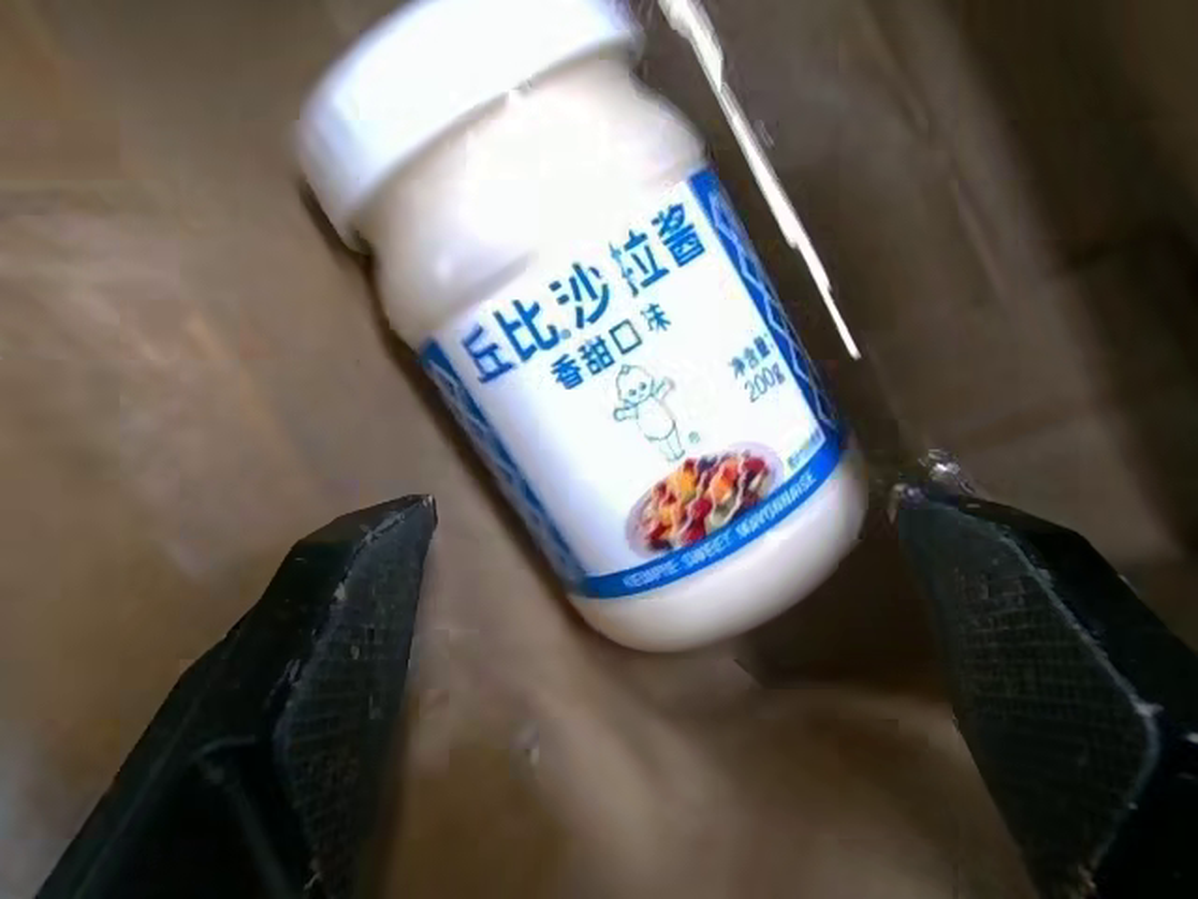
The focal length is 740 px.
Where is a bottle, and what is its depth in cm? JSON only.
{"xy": [575, 285], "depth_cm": 9.5}
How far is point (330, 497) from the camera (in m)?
0.108
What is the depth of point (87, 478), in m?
0.088
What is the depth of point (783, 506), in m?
0.104
